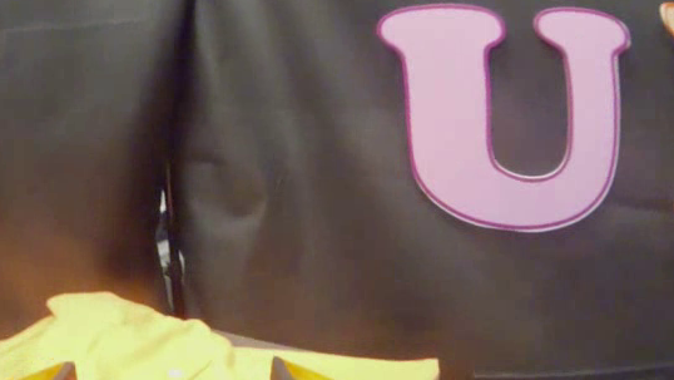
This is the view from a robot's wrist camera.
what is distance of point [311, 43] to the camera
In centimeters, please. -> 51.1
Please report the distance between the lens and point [57, 212]. In centimeters, please. -> 39.7
Find the distance between point [313, 62] and the camera. In centimeters, please. -> 52.0
Measure the straight-line distance from point [311, 43] to point [357, 231]. In centimeters, please. -> 29.3
Calculate the distance from point [431, 4] to point [399, 299]. In centimeters, please. -> 44.1
